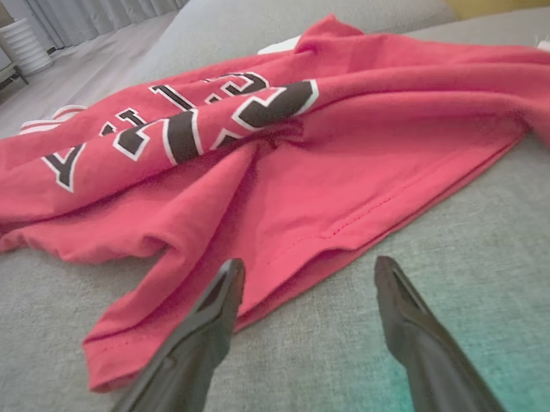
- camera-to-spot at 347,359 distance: 99 mm
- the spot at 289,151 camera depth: 176 mm
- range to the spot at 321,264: 126 mm
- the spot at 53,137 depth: 243 mm
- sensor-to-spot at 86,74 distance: 2283 mm
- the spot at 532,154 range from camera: 140 mm
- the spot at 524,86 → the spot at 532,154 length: 49 mm
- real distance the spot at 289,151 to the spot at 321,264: 73 mm
